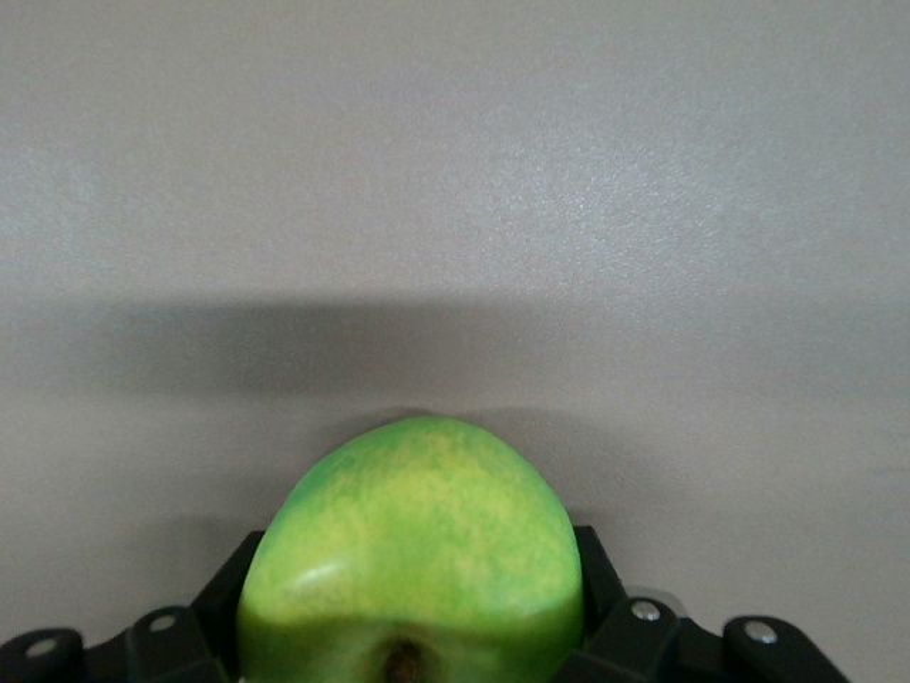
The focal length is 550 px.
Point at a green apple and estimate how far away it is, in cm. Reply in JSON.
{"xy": [415, 561], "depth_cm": 10.8}
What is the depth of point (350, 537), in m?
0.110
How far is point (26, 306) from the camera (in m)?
0.161
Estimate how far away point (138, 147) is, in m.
0.155
